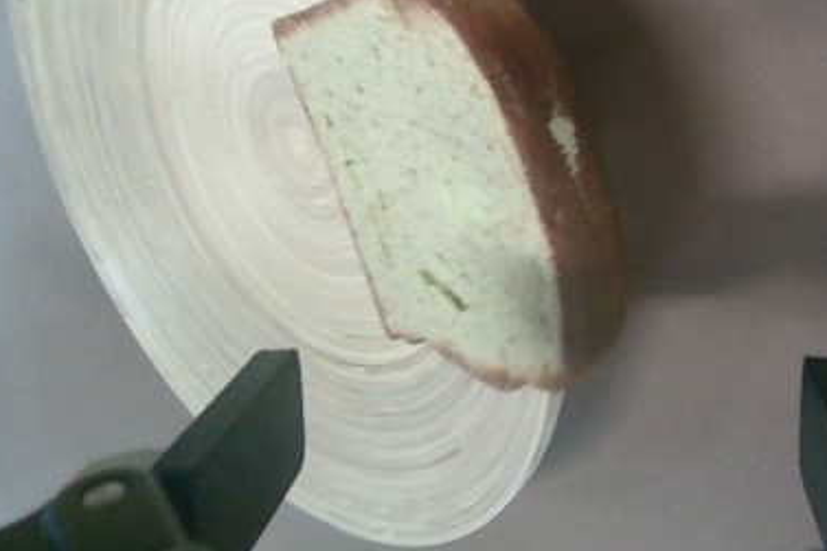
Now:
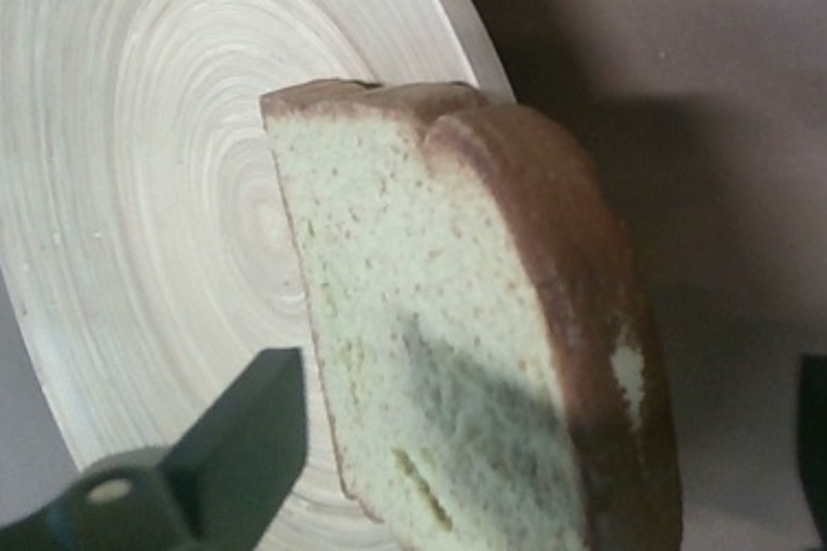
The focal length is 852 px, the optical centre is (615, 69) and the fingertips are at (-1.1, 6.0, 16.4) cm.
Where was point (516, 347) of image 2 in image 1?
[484, 134]
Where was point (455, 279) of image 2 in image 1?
[436, 102]
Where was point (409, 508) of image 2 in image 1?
[436, 311]
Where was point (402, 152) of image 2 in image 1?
[385, 18]
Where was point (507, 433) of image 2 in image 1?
[489, 204]
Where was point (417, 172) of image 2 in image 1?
[398, 29]
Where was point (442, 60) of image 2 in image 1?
out of view
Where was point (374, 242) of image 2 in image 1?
[377, 103]
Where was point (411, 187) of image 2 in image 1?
[395, 44]
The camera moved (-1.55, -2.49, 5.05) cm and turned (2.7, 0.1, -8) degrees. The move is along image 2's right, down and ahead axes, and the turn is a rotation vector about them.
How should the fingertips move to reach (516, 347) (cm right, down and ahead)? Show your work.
Same point in image 1: (484, 134)
Lens distortion: small
With the camera's turn undone = (484, 134) rotated by (-2.7, -0.1, 8) degrees = (471, 155)
Parallax in y = 155 − 347 = -192 px
Pixels from centre = 155 − 69 = 86 px
Depth = (focal length × move down − pixels from centre × move ahead) / parallax = (852 × (-2.49) − 86 × 5.05) / (-192) = (-2121.48 − 434.3) / (-192) = -2555.78 / (-192) = 13.3 cm
Right of the camera = (x − centre x) × depth / focal length = (516 − 615) × 13.3 / 852 = -1.5 cm
Down from the camera = (y − centre y) × depth / focal length = (347 − 69) × 13.3 / 852 = 4.3 cm
Offset = (right, down, depth) − fingertips = (-1.5, 4.3, 13.3) − (-1.1, 6.0, 16.4) = (-0.4, -1.7, -3.1) cm
If I closed now, would that point be between the fingertips? no
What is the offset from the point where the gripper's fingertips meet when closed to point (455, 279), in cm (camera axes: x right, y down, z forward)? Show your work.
Same point in image 1: (436, 102)
Lens distortion: small
With the camera's turn undone = (436, 102) rotated by (-2.7, -0.1, 8) degrees = (428, 117)
Parallax in y = 117 − 279 = -162 px
Pixels from centre = 117 − 69 = 48 px
Depth = (focal length × move down − pixels from centre × move ahead) / parallax = (852 × (-2.49) − 48 × 5.05) / (-162) = (-2121.48 − 242.4) / (-162) = -2363.88 / (-162) = 14.6 cm
Right of the camera = (x − centre x) × depth / focal length = (455 − 615) × 14.6 / 852 = -2.7 cm
Down from the camera = (y − centre y) × depth / focal length = (279 − 69) × 14.6 / 852 = 3.6 cm
Offset = (right, down, depth) − fingertips = (-2.7, 3.6, 14.6) − (-1.1, 6.0, 16.4) = (-1.6, -2.4, -1.8) cm
If I closed now, would that point be between the fingertips? no
